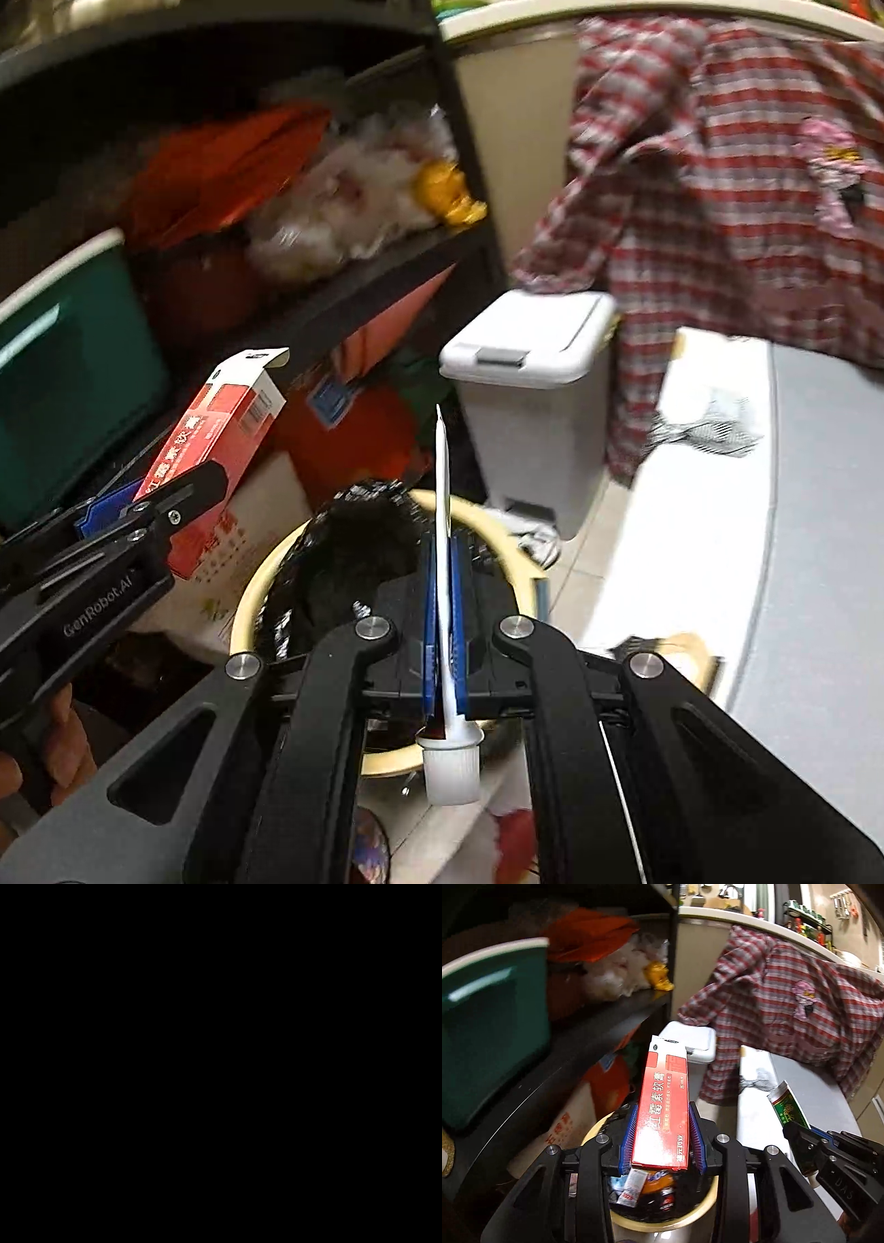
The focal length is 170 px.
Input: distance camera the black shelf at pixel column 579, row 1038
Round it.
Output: 26 cm
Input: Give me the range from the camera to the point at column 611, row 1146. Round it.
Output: 8 cm
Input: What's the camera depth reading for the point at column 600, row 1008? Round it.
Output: 38 cm
